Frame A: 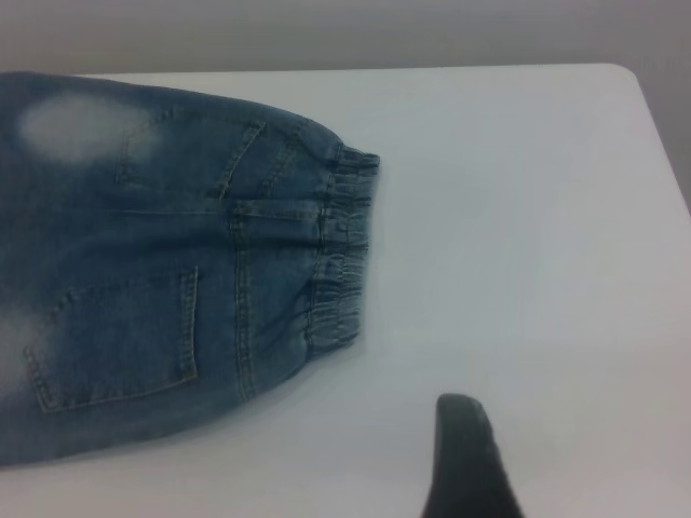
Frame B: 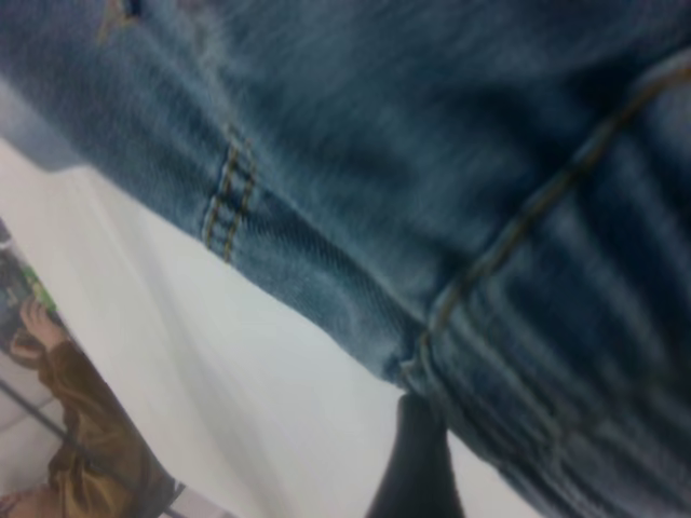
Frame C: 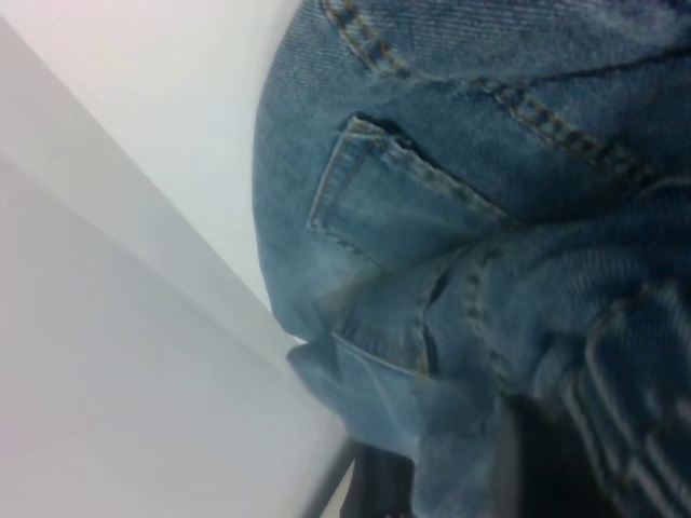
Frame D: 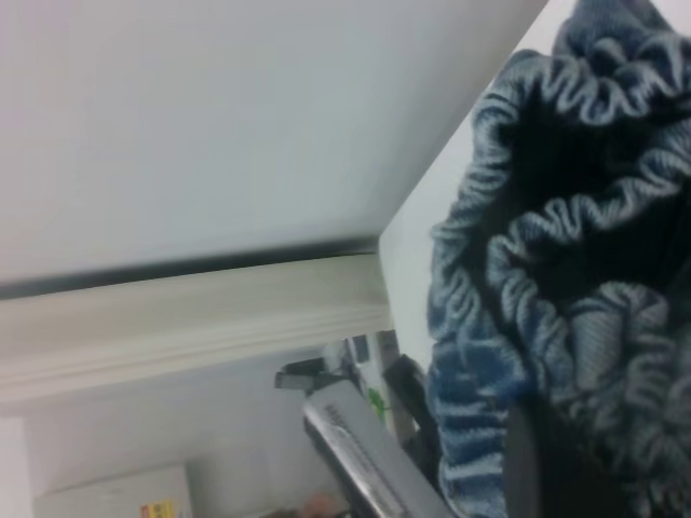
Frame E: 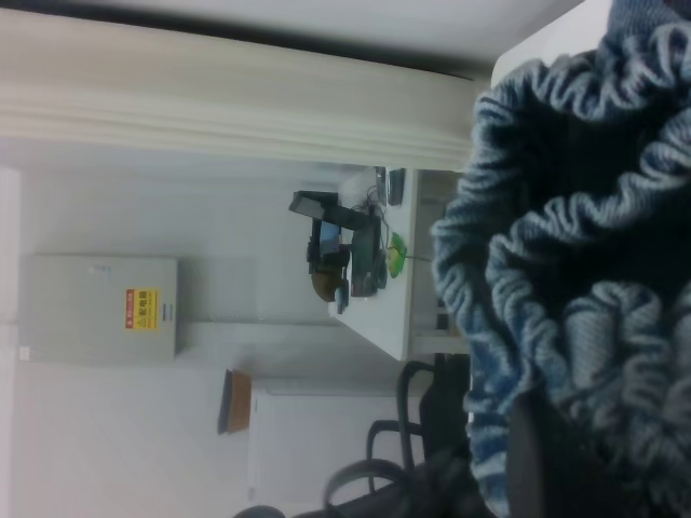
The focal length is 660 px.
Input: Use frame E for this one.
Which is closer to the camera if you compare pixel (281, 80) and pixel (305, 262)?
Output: Pixel (281, 80).
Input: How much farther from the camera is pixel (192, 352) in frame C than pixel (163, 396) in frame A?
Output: 0.153 metres.
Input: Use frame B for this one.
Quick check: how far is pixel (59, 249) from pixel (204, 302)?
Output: 0.297 metres.
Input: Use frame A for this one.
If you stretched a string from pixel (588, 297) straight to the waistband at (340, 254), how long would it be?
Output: 0.195 metres.
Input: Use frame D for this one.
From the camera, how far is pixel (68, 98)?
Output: 0.544 metres.
